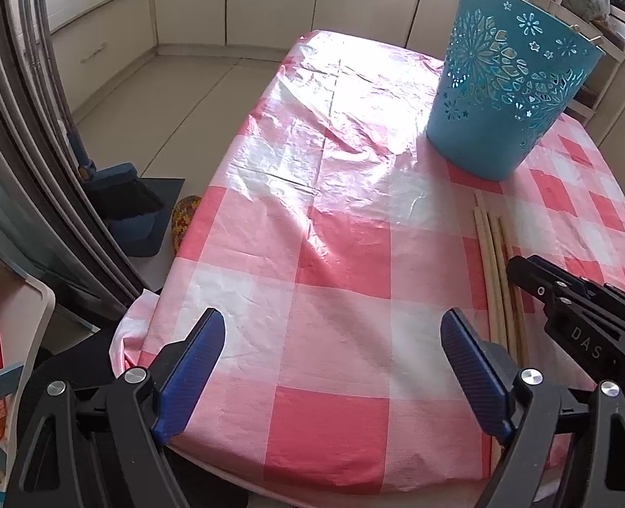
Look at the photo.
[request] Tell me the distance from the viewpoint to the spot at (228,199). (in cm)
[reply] 19.2 centimeters
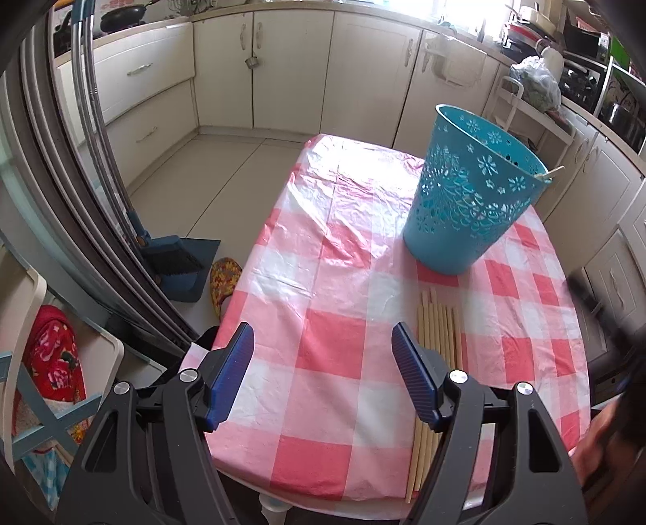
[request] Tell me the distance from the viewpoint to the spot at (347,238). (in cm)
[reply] 27.7 centimeters
